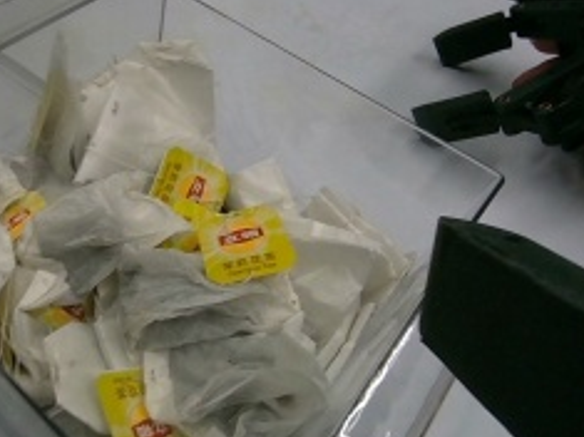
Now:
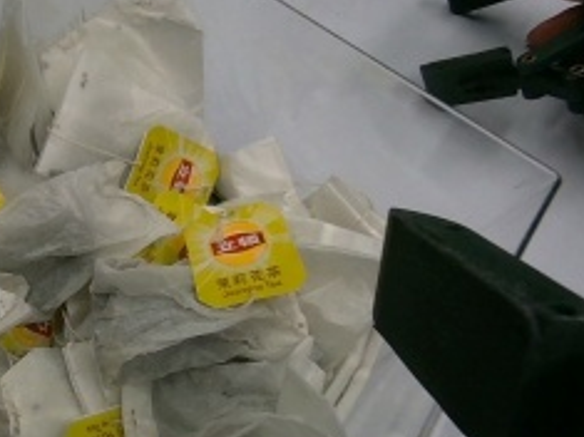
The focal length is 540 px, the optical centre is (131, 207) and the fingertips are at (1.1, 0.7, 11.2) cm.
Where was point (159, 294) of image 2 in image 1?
[175, 272]
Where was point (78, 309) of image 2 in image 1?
[107, 292]
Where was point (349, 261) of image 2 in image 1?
[334, 251]
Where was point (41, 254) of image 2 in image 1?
[78, 243]
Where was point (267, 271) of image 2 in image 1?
[264, 256]
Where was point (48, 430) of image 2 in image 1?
[82, 380]
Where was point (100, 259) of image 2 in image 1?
[127, 244]
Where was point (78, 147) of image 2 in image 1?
[109, 161]
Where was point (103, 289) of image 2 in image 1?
[128, 267]
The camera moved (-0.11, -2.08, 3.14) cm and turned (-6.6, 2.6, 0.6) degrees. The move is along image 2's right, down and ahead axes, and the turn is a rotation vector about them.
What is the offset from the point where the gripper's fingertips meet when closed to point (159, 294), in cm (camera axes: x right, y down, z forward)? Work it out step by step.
Same point in image 1: (175, 272)
Lens distortion: small
Without the rotation = (175, 272) rotated by (6.6, -2.6, -0.6) degrees = (151, 209)
Parallax in y = 209 - 294 = -85 px
Pixels from centre = 209 - 207 = 2 px
Depth = (focal length * move down - pixels from centre * move ahead) / parallax = (540 * (-2.08) - 2 * 3.14) / (-85) = (-1123.2 - 6.28) / (-85) = -1129.48 / (-85) = 13.3 cm
Right of the camera = (x - centre x) * depth / focal length = (159 - 131) * 13.3 / 540 = 0.7 cm
Down from the camera = (y - centre y) * depth / focal length = (294 - 207) * 13.3 / 540 = 2.1 cm
Offset = (right, down, depth) - fingertips = (0.7, 2.1, 13.3) - (1.1, 0.7, 11.2) = (-0.4, 1.4, 2.1) cm
If I closed now, would that point be between the fingertips? no
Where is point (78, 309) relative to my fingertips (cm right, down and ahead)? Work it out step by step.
Same point in image 1: (107, 292)
Lens distortion: small
Without the rotation = (107, 292) rotated by (6.6, -2.6, -0.6) degrees = (83, 230)
Parallax in y = 230 - 309 = -79 px
Pixels from centre = 230 - 207 = 23 px
Depth = (focal length * move down - pixels from centre * move ahead) / parallax = (540 * (-2.08) - 23 * 3.14) / (-79) = (-1123.2 - 72.22) / (-79) = -1195.42 / (-79) = 15.1 cm
Right of the camera = (x - centre x) * depth / focal length = (78 - 131) * 15.1 / 540 = -1.5 cm
Down from the camera = (y - centre y) * depth / focal length = (309 - 207) * 15.1 / 540 = 2.9 cm
Offset = (right, down, depth) - fingertips = (-1.5, 2.9, 15.1) - (1.1, 0.7, 11.2) = (-2.6, 2.2, 3.9) cm
If I closed now, would that point be between the fingertips? no
